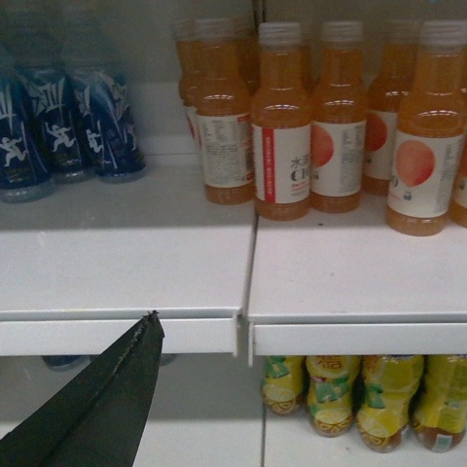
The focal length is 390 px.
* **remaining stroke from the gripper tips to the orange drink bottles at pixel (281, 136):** 31.3 centimeters
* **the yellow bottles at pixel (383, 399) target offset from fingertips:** right 10.5 centimeters, then down 31.1 centimeters, then forward 22.0 centimeters
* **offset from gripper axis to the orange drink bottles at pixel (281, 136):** left 1.1 centimeters, then down 3.4 centimeters
